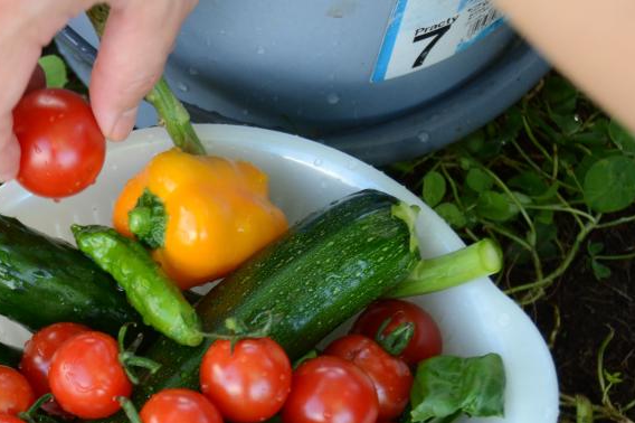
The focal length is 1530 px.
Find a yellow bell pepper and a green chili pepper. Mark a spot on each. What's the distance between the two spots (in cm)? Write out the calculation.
Yellow bell pepper: at (198, 214), depth ≈ 50.5 cm
Green chili pepper: at (141, 282), depth ≈ 49.0 cm
Offset across the image ≈ 3.0 cm
Depth offset = 50.5 - 49.0 = 1.5 cm
Straight-line distance = √(offset across the image² + depth offset²) = √(3.0² + 1.5²) = 3.4 cm
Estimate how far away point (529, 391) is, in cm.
49.7
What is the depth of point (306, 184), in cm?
55.3
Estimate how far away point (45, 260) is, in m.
0.51
